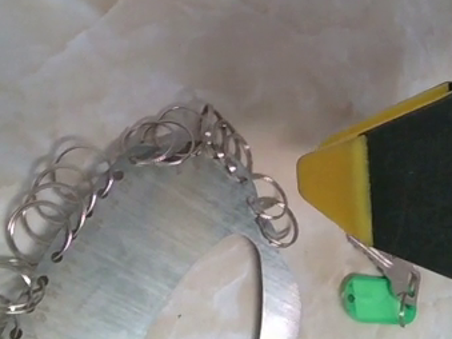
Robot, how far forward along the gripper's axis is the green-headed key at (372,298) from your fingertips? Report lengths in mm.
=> about 128mm
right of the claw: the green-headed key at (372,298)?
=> yes
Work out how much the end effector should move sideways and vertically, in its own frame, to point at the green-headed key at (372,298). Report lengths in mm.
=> right by 73mm / down by 120mm
